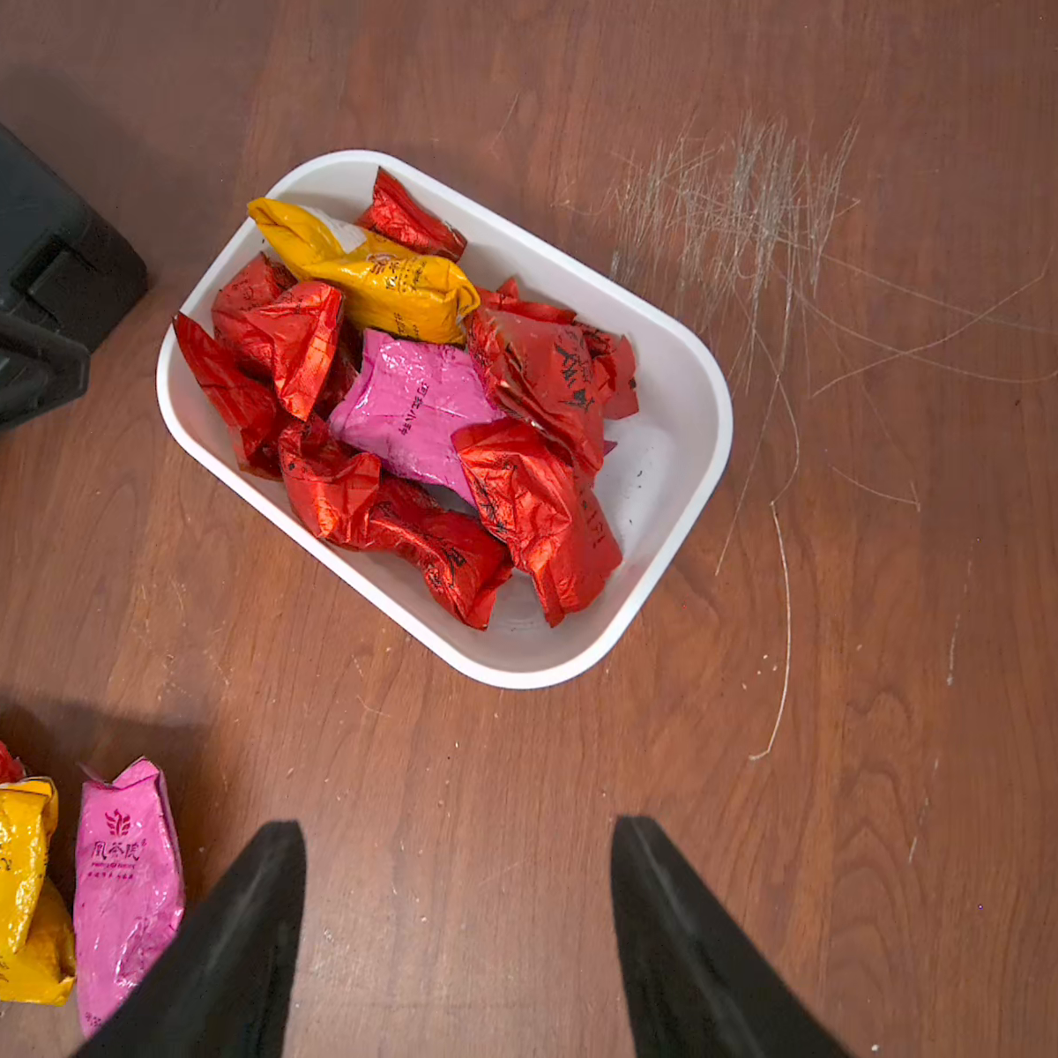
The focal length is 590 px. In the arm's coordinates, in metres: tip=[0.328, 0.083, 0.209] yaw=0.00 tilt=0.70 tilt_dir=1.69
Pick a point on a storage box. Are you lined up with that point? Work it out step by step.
Storage box: at (558, 673)
Going straight down, the gripper lands at: (507, 731)
Error right in the picture ≈ 0.023 m
Error up in the picture ≈ 0.026 m
Picture right, in the arm's axes = (cos(yaw), sin(yaw)) = (cos(0.00), sin(0.00)) = (1.000, 0.000)
Picture up, in the arm's axes = (-sin(yaw), cos(yaw)) = (0.000, 1.000)
Move = error right · picture right + error up · picture up = 0.023 · (1.000, 0.000) + 0.026 · (0.000, 1.000) = (0.023, 0.026) m
New position = tip + move = (0.328, 0.083) + (0.023, 0.026) = (0.351, 0.109) m
Distance to move = √(0.023² + 0.026²) = 0.035 m
Lined up (within 0.02 m)? 0.035 ≥ 0.02, so no
